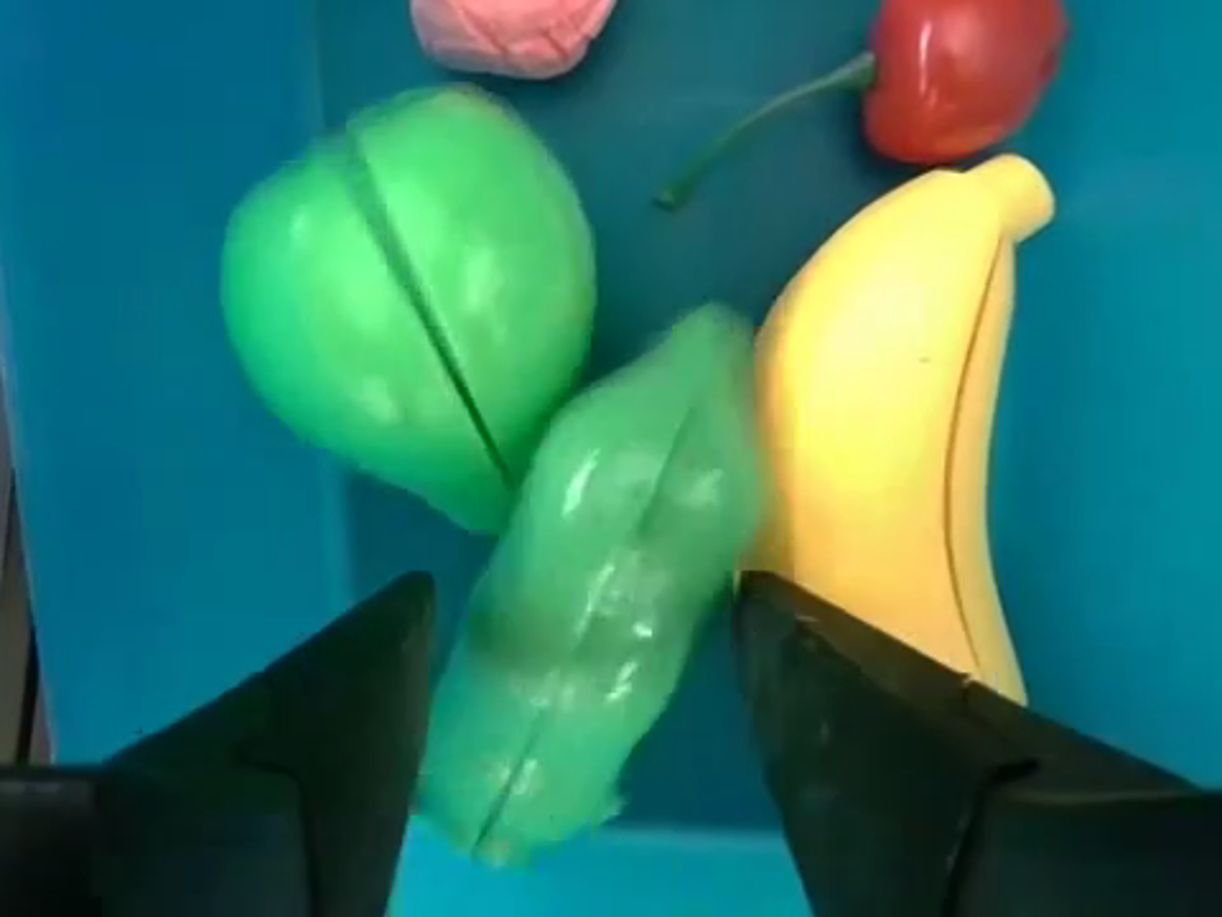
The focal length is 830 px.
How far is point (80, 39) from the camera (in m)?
0.09
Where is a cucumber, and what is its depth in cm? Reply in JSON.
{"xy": [602, 561], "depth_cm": 10.1}
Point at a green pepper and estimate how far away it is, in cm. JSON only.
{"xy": [408, 291], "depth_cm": 9.0}
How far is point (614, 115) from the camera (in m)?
0.13
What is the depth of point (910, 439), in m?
0.10
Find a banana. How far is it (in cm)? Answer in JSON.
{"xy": [892, 459], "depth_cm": 9.8}
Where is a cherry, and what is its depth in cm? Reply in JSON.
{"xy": [958, 62], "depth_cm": 10.4}
